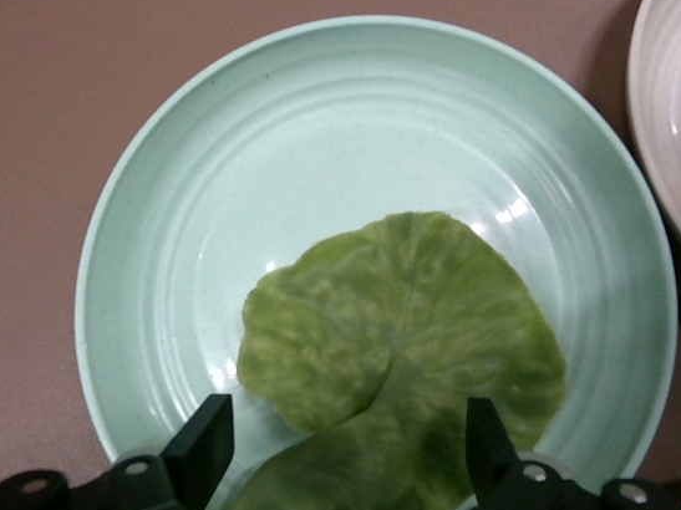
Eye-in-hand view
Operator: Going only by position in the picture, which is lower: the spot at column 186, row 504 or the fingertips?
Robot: The spot at column 186, row 504
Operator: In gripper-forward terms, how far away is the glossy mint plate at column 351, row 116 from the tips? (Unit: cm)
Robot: 4
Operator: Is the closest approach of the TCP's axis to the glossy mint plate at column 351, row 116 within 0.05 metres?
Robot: No
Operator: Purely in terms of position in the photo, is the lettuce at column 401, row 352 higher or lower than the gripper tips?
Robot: Higher
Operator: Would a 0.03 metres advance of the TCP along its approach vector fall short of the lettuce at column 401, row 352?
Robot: No
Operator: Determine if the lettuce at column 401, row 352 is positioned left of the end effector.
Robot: No
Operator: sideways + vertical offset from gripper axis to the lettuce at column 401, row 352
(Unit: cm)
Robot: 2 right, 2 up
